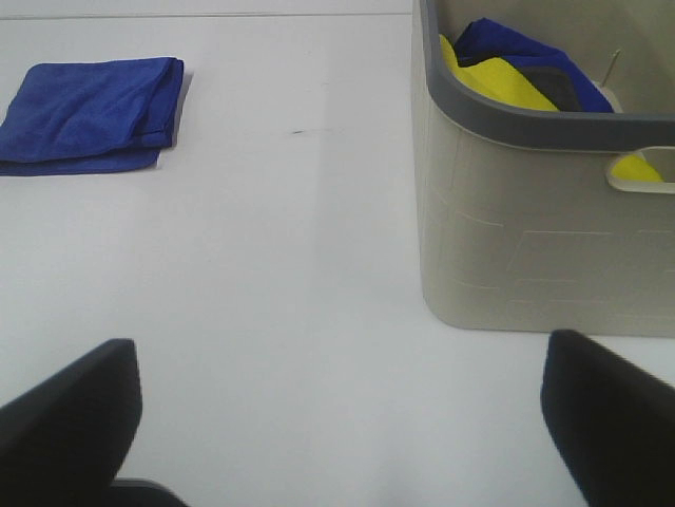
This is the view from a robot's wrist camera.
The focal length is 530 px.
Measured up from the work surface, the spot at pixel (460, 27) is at 2.4 inches.
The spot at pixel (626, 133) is 8.1 inches above the work surface.
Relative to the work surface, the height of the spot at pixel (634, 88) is 1.1 inches.
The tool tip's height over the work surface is 9.6 inches.
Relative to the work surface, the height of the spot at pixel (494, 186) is 6.5 inches.
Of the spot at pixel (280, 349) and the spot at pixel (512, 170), the spot at pixel (512, 170) is higher.
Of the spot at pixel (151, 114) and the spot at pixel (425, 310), the spot at pixel (425, 310) is lower.
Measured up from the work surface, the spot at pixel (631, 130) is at 8.2 inches.
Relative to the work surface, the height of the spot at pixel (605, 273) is 3.7 inches.
